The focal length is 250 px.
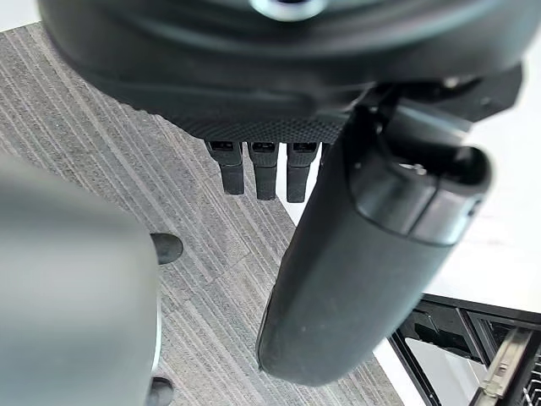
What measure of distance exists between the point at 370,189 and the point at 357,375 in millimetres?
936

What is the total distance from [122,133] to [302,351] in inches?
25.66

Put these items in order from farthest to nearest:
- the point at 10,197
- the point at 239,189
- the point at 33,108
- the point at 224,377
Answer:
1. the point at 224,377
2. the point at 33,108
3. the point at 239,189
4. the point at 10,197

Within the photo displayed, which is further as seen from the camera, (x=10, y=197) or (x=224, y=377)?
(x=224, y=377)

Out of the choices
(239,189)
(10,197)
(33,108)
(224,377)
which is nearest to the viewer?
(10,197)

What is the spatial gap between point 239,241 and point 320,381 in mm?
591

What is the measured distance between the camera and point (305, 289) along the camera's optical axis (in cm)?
6.4

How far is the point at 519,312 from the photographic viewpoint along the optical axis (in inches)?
13.96

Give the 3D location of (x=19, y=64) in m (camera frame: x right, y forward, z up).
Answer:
(-0.533, 0.489, 0.301)

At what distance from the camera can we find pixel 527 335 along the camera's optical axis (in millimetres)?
361

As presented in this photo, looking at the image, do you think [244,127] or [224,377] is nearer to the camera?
[244,127]

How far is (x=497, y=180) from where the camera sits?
0.284m

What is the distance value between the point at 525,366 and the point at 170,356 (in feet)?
2.094

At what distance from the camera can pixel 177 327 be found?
57.9 cm

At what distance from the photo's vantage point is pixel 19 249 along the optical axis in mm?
69

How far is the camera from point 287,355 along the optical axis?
0.077 meters

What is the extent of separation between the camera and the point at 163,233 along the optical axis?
23.01 inches

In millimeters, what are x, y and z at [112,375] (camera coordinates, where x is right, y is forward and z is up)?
(-56, 81, -52)

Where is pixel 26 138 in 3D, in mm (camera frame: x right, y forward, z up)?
(-509, 490, 151)

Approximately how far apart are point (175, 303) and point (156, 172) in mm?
304

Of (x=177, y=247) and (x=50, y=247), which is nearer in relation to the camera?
(x=50, y=247)

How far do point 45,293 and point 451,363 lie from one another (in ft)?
2.187

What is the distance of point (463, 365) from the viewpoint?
490 millimetres
